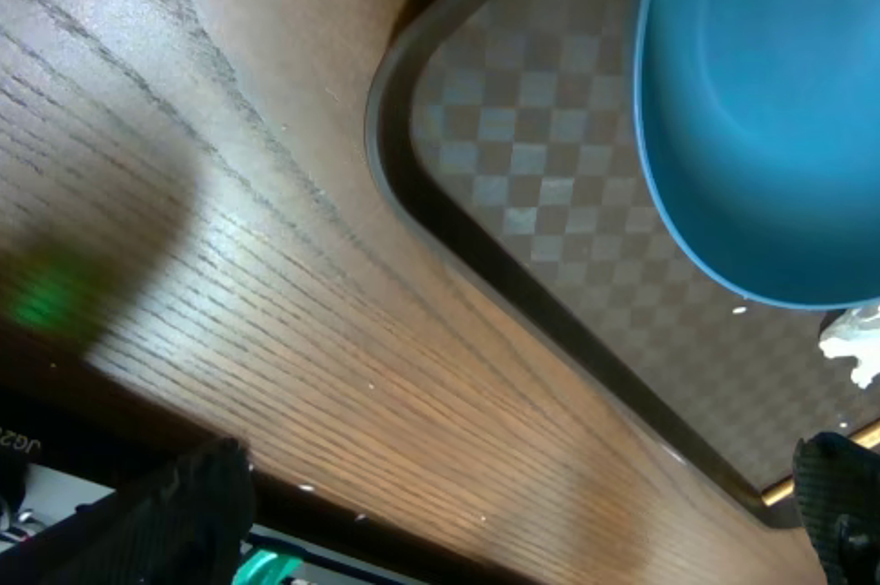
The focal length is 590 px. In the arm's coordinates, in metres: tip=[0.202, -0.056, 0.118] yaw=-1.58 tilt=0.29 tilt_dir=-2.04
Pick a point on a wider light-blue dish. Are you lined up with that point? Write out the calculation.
Wider light-blue dish: at (864, 60)
Spot straight below the gripper: (418, 154)
Offset right in the picture ~ 0.164 m
Offset up in the picture ~ 0.025 m
Picture right, in the arm's axes = (cos(yaw), sin(yaw)) = (cos(-1.58), sin(-1.58)) = (-0.009, -1.000)
Picture up, in the arm's axes = (-sin(yaw), cos(yaw)) = (1.000, -0.009)
Move = offset right * picture right + offset up * picture up = 0.164 * (-0.009, -1.000) + 0.025 * (1.000, -0.009) = (0.024, -0.164) m
Goal = tip + move = (0.202, -0.056) + (0.024, -0.164) = (0.226, -0.220) m
Length of the move = sqrt(0.024**2 + (-0.164)**2) = 0.166 m
Lined up (within 0.02 m)? 0.166 >= 0.02, so no
